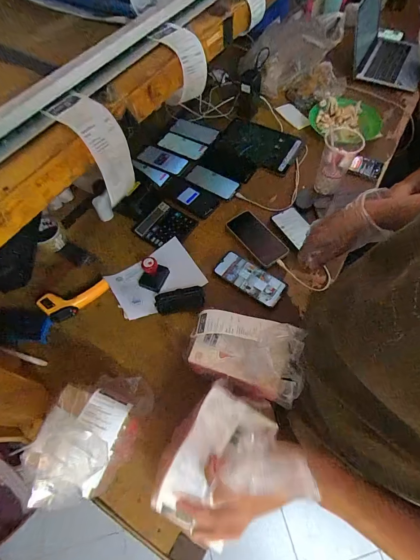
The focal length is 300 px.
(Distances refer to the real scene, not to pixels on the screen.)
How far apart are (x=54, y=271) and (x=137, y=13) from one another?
0.552m

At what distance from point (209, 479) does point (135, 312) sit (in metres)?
0.385

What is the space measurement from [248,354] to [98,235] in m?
0.498

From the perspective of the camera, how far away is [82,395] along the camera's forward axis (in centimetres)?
42.0

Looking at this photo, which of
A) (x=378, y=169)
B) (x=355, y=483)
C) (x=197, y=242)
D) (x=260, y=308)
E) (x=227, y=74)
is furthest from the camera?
(x=227, y=74)

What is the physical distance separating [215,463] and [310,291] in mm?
442

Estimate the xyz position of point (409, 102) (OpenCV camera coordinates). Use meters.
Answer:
(0.687, -0.611, 1.019)

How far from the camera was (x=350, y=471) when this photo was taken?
13.71 inches

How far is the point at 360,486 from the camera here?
337mm

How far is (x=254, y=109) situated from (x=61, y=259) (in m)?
0.804

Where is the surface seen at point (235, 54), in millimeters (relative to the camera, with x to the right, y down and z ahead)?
(93, -827, 1080)

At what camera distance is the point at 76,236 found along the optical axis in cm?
76.1

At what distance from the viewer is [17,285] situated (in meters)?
0.701

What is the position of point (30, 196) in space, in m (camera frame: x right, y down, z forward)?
(-0.208, -0.096, 0.342)

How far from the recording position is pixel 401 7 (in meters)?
1.359

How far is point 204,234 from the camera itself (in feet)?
2.548

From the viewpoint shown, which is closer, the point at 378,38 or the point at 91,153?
the point at 91,153

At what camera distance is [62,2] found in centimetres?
50.7

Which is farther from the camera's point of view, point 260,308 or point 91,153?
point 260,308

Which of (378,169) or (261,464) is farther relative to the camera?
(378,169)

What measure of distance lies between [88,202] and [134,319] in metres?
0.374

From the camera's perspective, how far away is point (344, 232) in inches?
19.83

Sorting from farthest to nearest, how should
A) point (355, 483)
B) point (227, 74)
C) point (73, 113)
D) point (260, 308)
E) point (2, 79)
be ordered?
1. point (227, 74)
2. point (260, 308)
3. point (2, 79)
4. point (73, 113)
5. point (355, 483)
